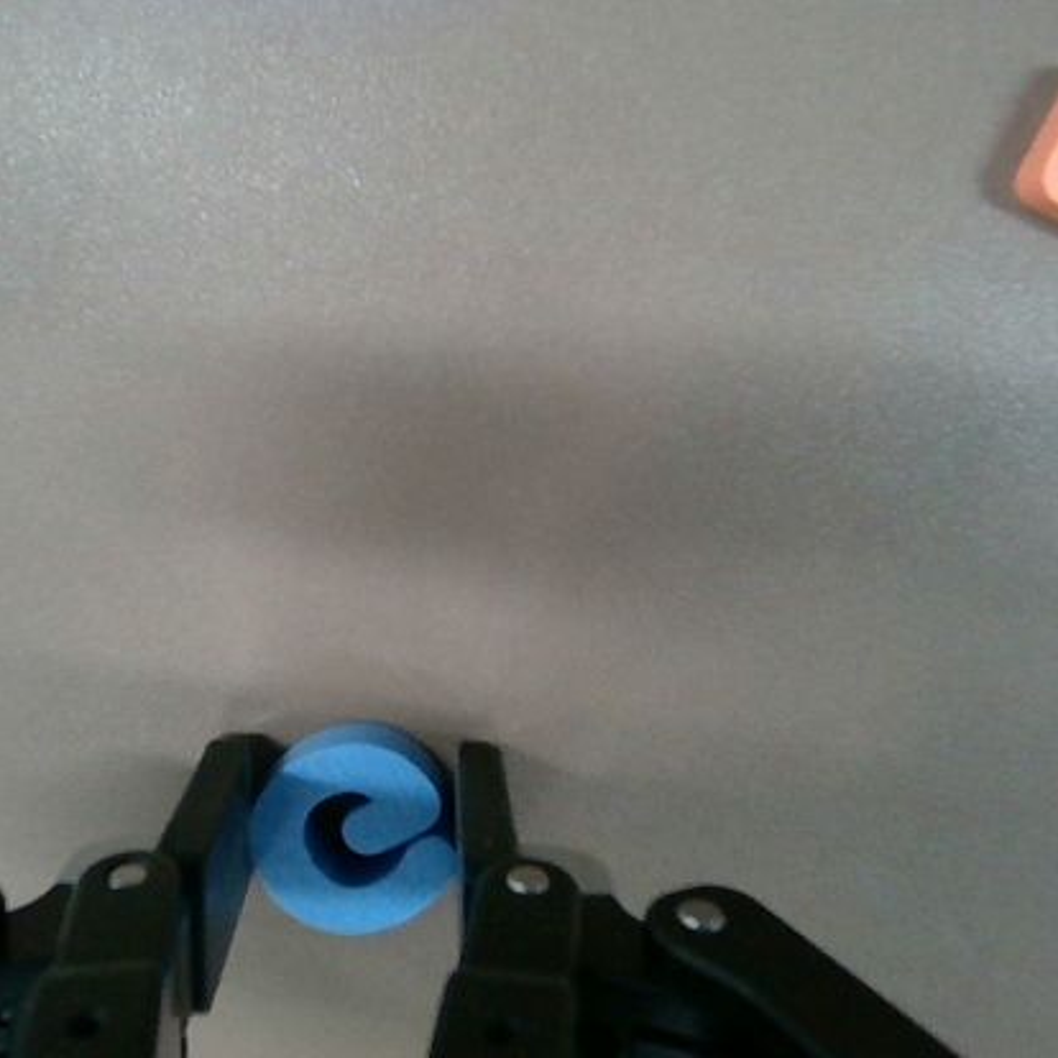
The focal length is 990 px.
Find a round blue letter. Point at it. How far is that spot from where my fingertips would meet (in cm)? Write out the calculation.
Where the fingertips would meet: pixel (352, 829), depth ≈ 16.4 cm
Round blue letter: pixel (351, 829), depth ≈ 14.9 cm
Forward = object depth - fingertip depth = 14.9 - 16.4 = -1.5 cm
Right of the fingertips ≈ 0.1 cm
Down from the fingertips ≈ -0.6 cm
Distance = √(forward² + right² + down²) = √((-1.5)² + 0.1² + (-0.6)²) = 1.6 cm
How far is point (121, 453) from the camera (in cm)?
15.1
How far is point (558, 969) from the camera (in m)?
0.097
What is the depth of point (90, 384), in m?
0.150
